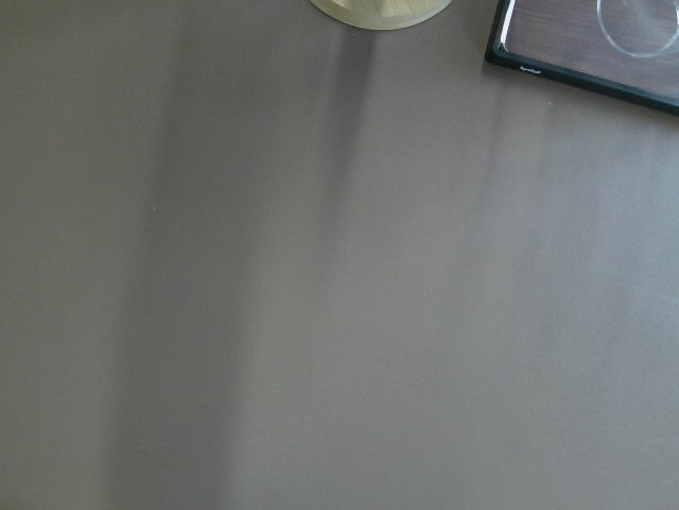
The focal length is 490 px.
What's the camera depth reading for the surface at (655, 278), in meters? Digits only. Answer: 0.377
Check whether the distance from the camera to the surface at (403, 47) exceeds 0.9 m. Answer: No.
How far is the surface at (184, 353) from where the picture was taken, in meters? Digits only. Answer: 0.361
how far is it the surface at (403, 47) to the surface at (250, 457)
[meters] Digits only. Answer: 0.324
